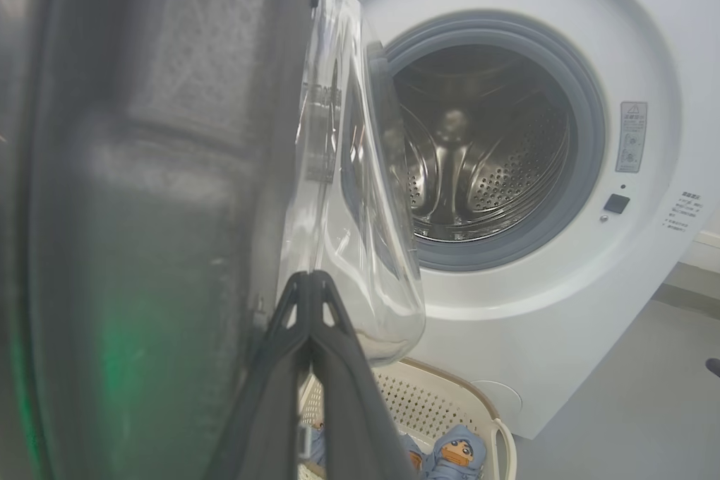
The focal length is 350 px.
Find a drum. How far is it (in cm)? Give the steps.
Position in the image: (475, 162)
Edges: (478, 45), (498, 234)
Size in the image = sqrt((498 - 478)^2 + (234 - 45)^2) = 190 px
Real size ≈ 24.9 cm
Distance = focal length * real size / size in the image = 350 * 24.9 / 190 = 45.9 cm
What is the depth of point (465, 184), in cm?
49.3
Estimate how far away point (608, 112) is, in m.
0.374
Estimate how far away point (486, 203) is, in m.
0.491
